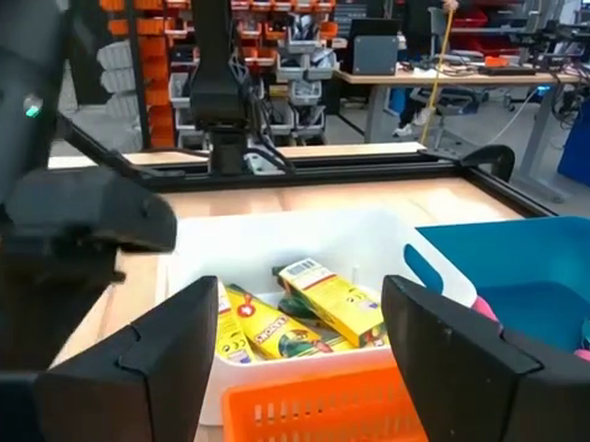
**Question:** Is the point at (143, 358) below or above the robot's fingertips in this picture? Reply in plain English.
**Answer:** In the picture, the point at (143, 358) is below the robot's fingertips.

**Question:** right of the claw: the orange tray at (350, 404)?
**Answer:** Yes.

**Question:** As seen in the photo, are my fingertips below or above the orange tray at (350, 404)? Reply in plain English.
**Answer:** In the photo, the fingertips are above the orange tray at (350, 404).

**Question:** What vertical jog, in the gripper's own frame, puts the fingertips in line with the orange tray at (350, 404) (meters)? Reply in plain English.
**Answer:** The gripper's vertical error to the orange tray at (350, 404), expressed in its own frame, is 0.118 meters down.

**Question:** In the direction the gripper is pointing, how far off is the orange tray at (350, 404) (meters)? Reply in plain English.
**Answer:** The forward offset of the orange tray at (350, 404) from the gripper's fingertips along the gripper's axis is 0.077 meters.

